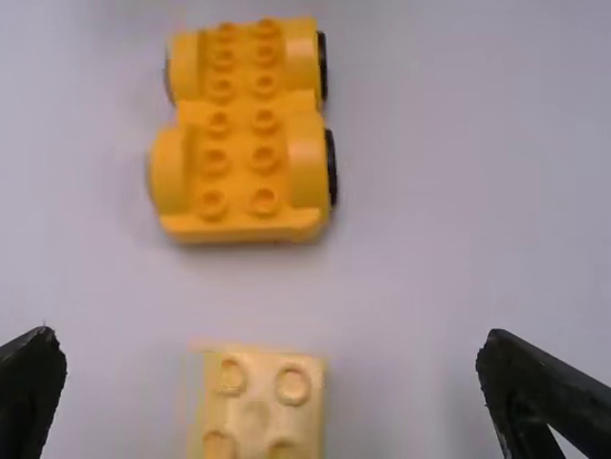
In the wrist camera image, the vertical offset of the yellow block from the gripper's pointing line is 1.9cm down.
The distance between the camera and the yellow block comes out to 10.5cm.
